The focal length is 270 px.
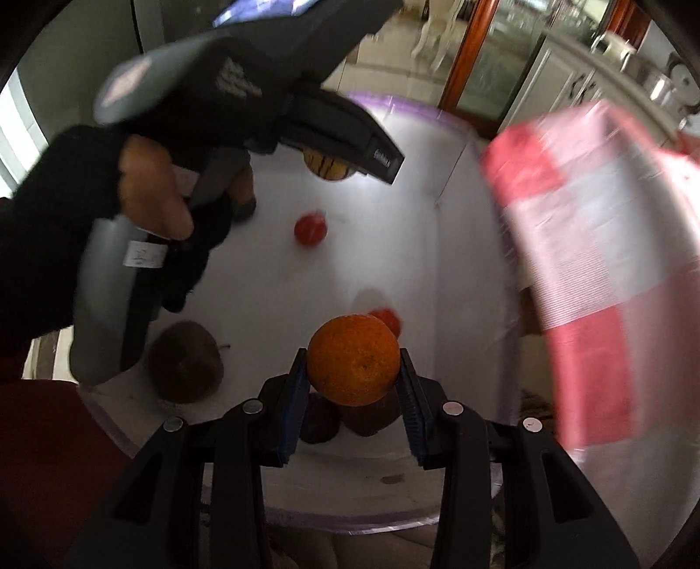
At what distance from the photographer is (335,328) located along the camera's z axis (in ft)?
0.355

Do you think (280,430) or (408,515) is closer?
(280,430)

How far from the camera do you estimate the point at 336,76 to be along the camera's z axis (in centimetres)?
130.5

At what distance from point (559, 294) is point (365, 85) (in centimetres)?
172.0

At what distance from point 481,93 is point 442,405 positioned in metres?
1.567

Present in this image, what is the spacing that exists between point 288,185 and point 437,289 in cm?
20.7

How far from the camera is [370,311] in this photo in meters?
0.241

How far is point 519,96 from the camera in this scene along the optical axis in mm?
837

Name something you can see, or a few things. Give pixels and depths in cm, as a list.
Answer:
- brown round fruit [186, 363]: 17.3 cm

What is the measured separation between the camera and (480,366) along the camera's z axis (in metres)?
0.158

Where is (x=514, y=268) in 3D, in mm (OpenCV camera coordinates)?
(98, -13, 142)

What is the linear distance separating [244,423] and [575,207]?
0.493ft

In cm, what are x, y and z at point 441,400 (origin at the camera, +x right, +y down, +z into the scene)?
(3.1, 3.7, 8.3)

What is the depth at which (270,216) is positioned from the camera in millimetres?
280

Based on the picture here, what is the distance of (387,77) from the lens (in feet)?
4.496

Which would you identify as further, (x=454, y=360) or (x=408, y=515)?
(x=454, y=360)

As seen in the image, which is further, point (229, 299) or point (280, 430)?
point (229, 299)

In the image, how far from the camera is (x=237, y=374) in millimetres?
212
